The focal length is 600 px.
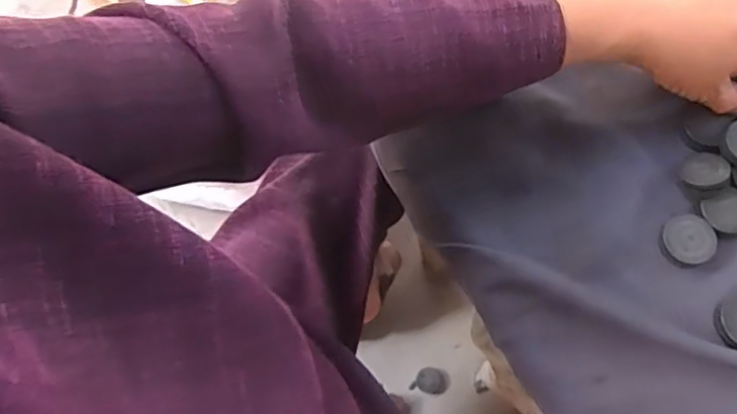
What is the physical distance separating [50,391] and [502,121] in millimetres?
307

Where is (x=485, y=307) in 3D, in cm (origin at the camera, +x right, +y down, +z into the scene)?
(7.7, 6.4, 38.5)

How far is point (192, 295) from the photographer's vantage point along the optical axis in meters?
0.265

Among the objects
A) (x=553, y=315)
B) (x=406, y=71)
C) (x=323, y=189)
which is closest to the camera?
(x=406, y=71)

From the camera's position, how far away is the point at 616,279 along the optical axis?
368 millimetres

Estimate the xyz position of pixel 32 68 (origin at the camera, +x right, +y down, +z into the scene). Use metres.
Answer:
(-0.128, -0.055, 0.247)

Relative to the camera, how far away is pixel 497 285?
0.377 metres

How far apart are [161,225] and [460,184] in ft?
0.683

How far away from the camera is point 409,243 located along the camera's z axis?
0.923 m

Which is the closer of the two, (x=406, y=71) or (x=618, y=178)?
(x=406, y=71)

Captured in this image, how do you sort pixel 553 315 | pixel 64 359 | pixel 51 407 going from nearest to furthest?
1. pixel 51 407
2. pixel 64 359
3. pixel 553 315

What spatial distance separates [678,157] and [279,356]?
28.7 cm

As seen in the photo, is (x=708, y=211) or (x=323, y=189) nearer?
(x=708, y=211)

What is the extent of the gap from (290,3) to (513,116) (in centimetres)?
17.8

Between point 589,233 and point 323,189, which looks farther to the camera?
point 323,189

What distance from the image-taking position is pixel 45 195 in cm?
22.8

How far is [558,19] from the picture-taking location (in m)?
0.327

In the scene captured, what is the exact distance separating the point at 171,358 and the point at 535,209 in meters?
0.237

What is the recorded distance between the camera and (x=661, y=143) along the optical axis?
0.390 metres

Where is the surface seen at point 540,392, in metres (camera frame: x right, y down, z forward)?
(0.103, 0.109, 0.355)

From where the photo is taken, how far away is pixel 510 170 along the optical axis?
0.401m

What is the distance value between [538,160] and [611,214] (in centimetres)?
6.1

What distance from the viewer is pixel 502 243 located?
1.268 ft
